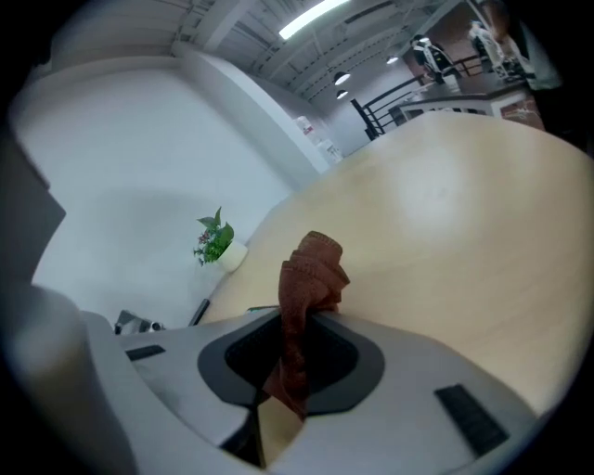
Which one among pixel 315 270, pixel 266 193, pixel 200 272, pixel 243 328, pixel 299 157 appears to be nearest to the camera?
pixel 243 328

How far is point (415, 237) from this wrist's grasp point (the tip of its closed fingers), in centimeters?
14.8

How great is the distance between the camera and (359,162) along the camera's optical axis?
1.356 feet

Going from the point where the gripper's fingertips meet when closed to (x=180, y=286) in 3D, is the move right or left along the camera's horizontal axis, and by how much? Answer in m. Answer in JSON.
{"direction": "left", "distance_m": 0.430}

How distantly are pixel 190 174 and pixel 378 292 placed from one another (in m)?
0.86

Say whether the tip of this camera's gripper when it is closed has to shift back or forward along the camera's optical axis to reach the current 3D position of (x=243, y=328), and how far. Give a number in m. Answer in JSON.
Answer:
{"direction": "back", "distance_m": 0.039}

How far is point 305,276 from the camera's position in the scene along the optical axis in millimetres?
96

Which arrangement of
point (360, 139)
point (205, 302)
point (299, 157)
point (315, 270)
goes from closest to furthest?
point (315, 270) → point (205, 302) → point (299, 157) → point (360, 139)

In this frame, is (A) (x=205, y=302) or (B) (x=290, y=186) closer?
(A) (x=205, y=302)

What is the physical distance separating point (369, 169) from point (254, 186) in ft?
2.50

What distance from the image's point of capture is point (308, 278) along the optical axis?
96 mm

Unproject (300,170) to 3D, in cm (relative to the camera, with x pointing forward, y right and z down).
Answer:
(119.9, 2.7, -59.9)

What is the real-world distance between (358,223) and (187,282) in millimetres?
602

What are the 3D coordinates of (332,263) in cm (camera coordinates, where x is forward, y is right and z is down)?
(10.0, 2.6, 2.0)

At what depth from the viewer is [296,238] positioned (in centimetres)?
33.2

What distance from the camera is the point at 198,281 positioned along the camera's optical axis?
1.558ft

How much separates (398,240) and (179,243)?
2.214ft

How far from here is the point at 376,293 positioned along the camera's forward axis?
122mm

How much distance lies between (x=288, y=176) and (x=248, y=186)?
19.83 inches

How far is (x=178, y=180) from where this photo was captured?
529 mm

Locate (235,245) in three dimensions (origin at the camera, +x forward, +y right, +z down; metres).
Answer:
(0.509, -0.236, 0.034)

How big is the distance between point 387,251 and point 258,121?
54.58 inches

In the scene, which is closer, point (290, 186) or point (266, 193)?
point (266, 193)

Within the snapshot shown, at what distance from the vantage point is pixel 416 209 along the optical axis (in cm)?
14.8

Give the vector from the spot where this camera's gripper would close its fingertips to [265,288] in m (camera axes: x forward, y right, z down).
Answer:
(0.160, -0.055, 0.050)

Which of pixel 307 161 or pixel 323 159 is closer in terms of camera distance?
pixel 307 161

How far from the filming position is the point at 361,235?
0.19m
